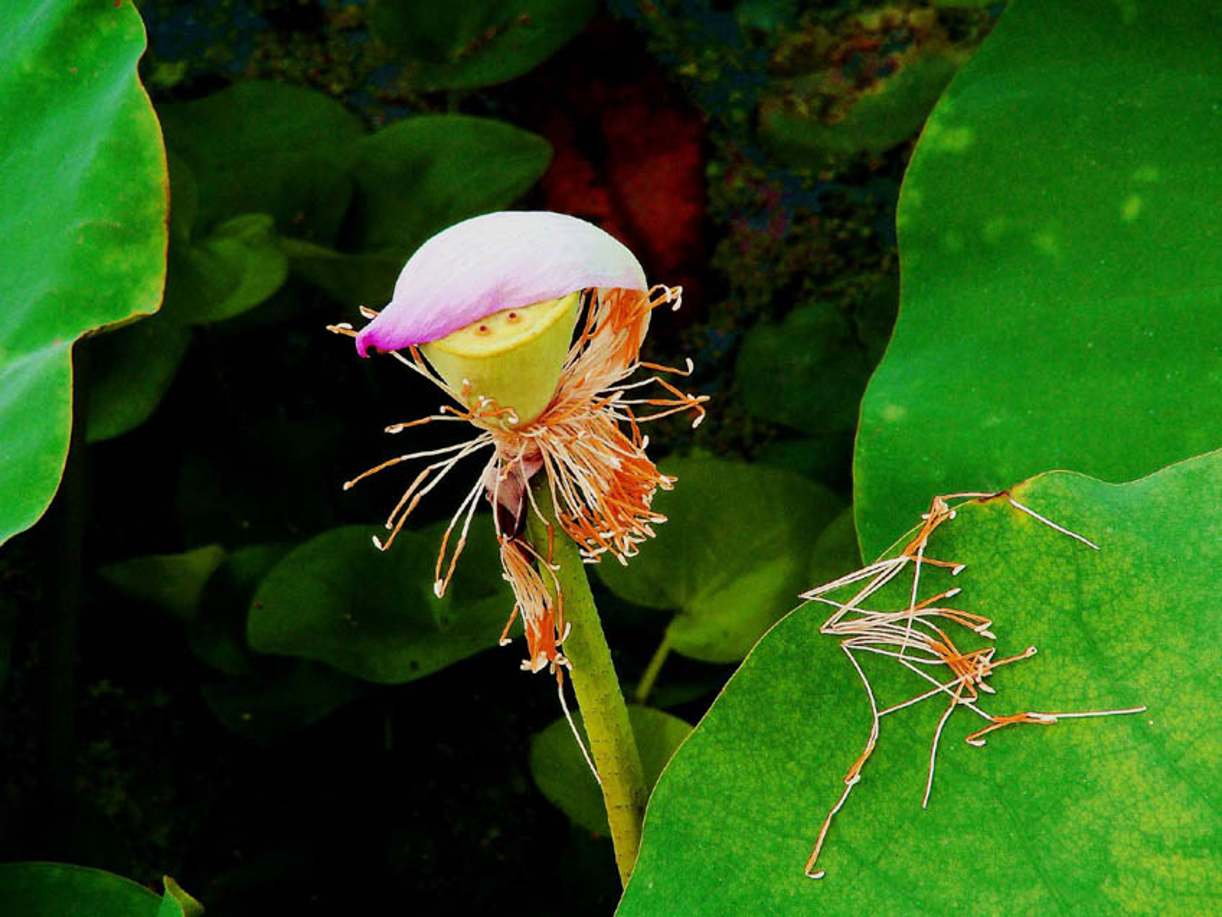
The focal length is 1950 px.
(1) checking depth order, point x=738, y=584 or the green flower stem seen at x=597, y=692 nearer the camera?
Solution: The green flower stem seen at x=597, y=692
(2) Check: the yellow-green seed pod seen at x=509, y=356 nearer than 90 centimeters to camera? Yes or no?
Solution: Yes
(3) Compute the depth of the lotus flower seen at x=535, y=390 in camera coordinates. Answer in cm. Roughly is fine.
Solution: Approximately 36 centimeters
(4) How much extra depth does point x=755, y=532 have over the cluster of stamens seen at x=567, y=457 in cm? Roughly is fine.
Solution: Approximately 18 centimeters
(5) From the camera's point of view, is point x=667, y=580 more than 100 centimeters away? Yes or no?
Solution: No
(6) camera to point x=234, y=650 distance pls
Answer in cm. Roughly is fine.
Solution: Approximately 57 centimeters
